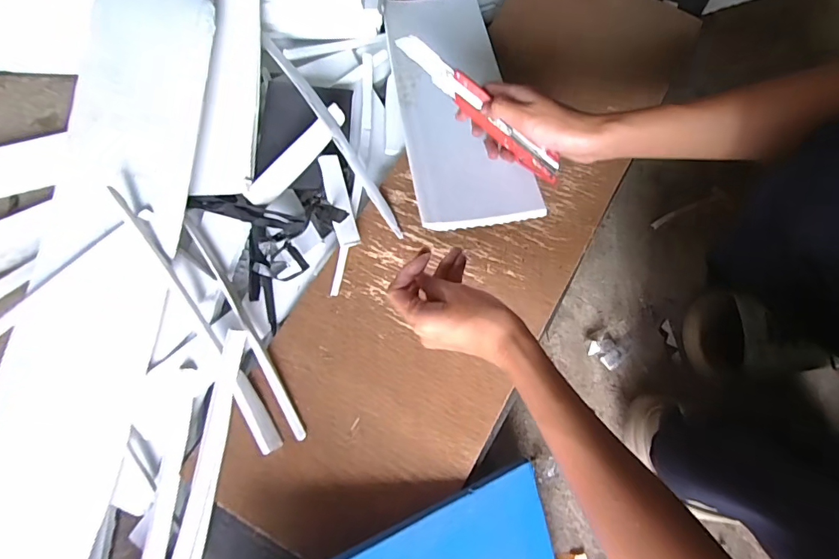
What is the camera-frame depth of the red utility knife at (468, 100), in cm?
41.3
